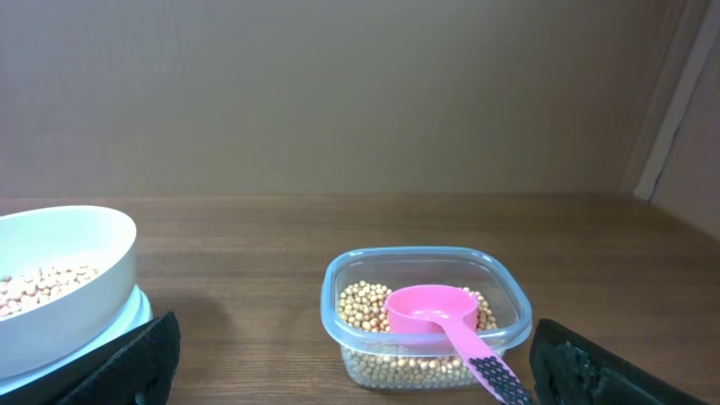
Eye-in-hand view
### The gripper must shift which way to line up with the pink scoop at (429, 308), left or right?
Confirmed: right.

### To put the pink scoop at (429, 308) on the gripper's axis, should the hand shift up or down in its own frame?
It's down.

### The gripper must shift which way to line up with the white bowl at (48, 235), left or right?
Confirmed: left.

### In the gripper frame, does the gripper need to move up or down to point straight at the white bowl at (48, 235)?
You'd move down.

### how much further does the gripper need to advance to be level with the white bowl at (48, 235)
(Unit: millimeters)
The white bowl at (48, 235) is 224 millimeters ahead.

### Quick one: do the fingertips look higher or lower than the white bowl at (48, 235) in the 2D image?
In the 2D image, the fingertips appear lower than the white bowl at (48, 235).

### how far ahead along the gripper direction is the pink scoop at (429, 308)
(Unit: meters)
About 0.184 meters along the axis.

